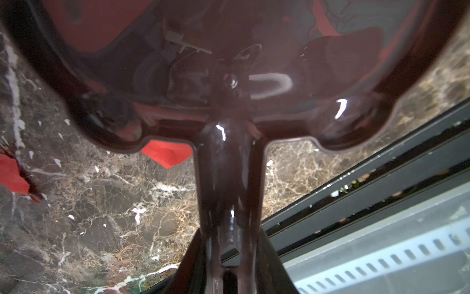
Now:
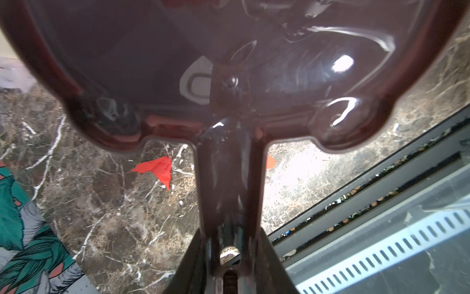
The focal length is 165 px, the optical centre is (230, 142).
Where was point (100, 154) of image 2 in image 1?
out of view
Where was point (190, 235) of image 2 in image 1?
[109, 253]
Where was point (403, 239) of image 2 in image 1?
[434, 240]
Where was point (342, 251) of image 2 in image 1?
[332, 258]
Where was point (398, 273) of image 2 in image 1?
[410, 275]
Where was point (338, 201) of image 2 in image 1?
[334, 195]
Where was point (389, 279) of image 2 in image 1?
[394, 281]
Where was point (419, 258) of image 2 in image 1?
[448, 260]
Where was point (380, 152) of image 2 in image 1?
[443, 96]
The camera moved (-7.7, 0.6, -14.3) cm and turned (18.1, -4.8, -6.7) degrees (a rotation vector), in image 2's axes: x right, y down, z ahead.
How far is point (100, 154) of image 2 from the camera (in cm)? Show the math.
In image 1: out of view, so can't triangulate
Depth ≈ 33.0 cm
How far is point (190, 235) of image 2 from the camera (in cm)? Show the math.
In image 1: (109, 253)
Lens distortion: small, but non-square pixels can throw off triangulation
Depth ≈ 31.2 cm
